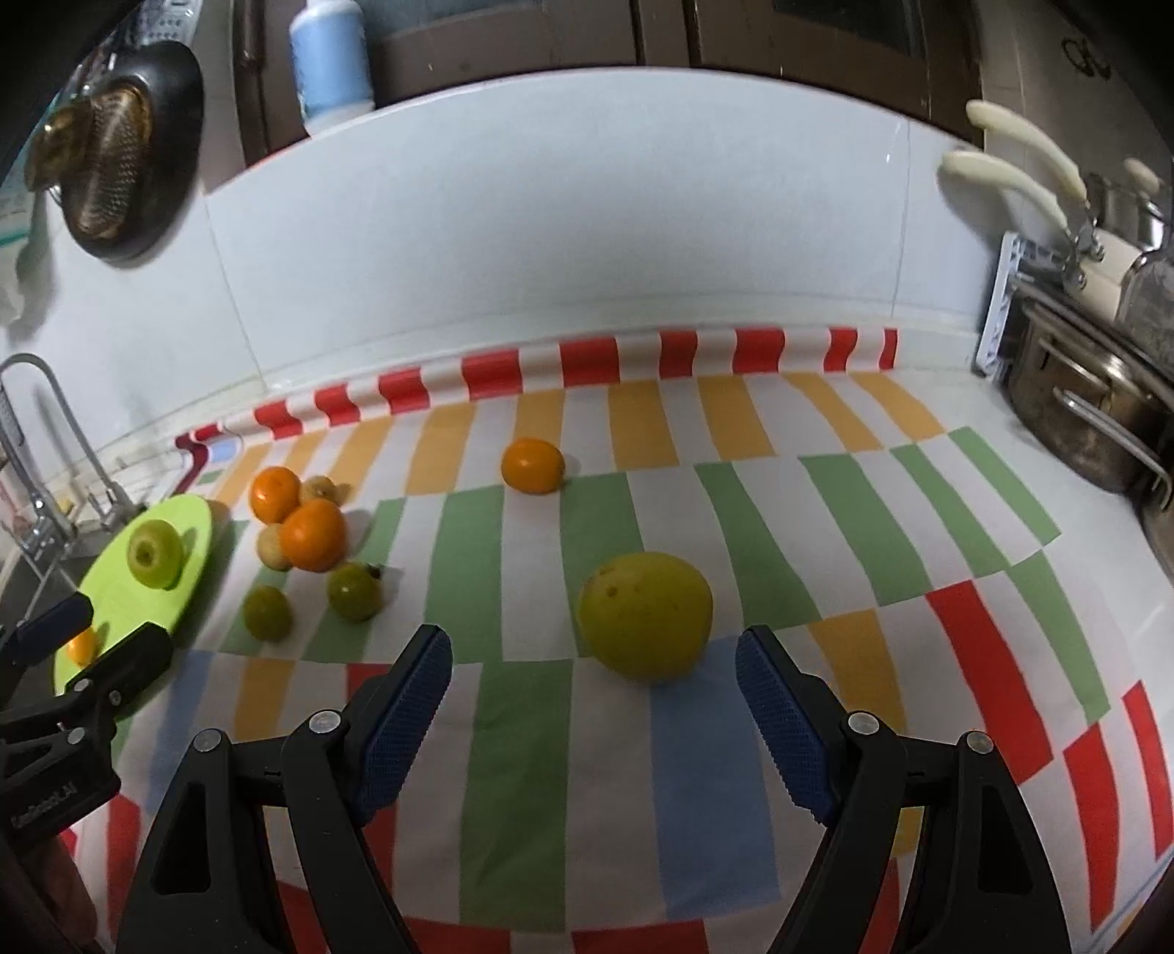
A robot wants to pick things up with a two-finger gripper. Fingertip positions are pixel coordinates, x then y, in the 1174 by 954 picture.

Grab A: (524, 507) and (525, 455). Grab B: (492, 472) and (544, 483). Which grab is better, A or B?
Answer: A

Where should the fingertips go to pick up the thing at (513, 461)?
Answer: [[486, 488], [580, 462]]

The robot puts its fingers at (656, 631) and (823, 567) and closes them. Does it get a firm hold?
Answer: No

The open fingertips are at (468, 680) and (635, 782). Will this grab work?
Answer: No

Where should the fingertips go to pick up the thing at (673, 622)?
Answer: [[555, 632], [737, 631]]

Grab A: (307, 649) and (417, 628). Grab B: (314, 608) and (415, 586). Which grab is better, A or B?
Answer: B

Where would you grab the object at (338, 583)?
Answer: [[313, 611], [417, 589]]

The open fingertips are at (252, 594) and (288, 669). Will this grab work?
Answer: Yes

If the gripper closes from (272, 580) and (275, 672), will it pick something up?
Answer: Yes

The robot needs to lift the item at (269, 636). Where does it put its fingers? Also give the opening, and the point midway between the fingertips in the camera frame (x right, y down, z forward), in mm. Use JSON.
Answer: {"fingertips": [[236, 633], [313, 608]], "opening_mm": 57, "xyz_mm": [-173, 63, 193]}

